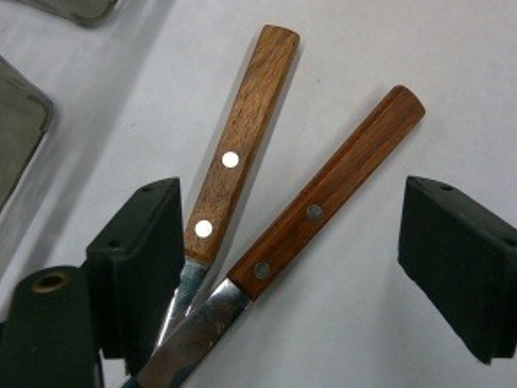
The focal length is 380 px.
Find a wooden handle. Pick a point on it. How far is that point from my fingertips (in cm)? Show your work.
Where the fingertips would meet: at (293, 202), depth ≈ 11.4 cm
Wooden handle: at (383, 127), depth ≈ 14.4 cm
Forward = object depth − fingertip depth = 14.4 − 11.4 = 3.0 cm
Right of the fingertips ≈ 3.7 cm
Down from the fingertips ≈ -2.6 cm
Distance = √(forward² + right² + down²) = √(3.0² + 3.7² + (-2.6)²) = 5.4 cm
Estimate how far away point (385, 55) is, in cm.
16.4
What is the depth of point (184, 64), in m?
0.163
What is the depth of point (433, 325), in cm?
13.8
